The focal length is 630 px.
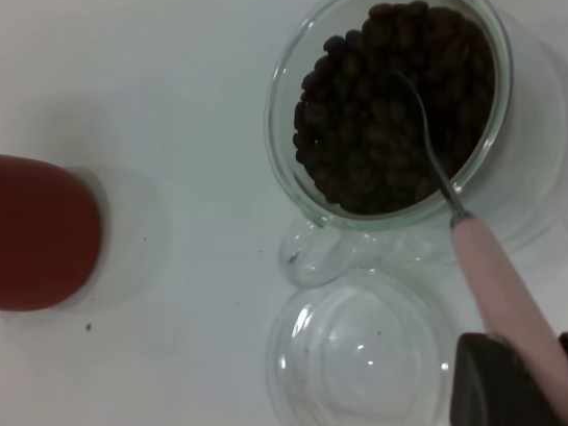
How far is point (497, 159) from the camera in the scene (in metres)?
0.26

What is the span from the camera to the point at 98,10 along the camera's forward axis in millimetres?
424

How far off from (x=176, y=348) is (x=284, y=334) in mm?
70

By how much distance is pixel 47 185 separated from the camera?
1.198 feet

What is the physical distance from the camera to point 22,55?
0.47 meters

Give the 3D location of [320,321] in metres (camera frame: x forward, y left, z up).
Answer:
(0.296, -0.017, -0.051)

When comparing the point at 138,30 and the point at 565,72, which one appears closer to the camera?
the point at 565,72

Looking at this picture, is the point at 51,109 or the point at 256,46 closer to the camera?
the point at 256,46

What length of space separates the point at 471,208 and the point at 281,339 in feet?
0.36

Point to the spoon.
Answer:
[500,285]

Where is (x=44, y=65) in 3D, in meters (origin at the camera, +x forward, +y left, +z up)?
(0.449, 0.169, 0.105)

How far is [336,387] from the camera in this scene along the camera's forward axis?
0.944ft

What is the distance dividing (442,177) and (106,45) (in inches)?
11.47

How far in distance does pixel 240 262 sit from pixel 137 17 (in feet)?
0.59

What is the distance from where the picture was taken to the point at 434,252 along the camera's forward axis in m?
0.27

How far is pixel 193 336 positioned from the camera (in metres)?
0.34

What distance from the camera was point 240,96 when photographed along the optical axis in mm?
344

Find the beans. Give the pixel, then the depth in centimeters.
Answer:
[365,129], 21.9 centimeters

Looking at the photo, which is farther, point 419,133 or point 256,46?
point 256,46
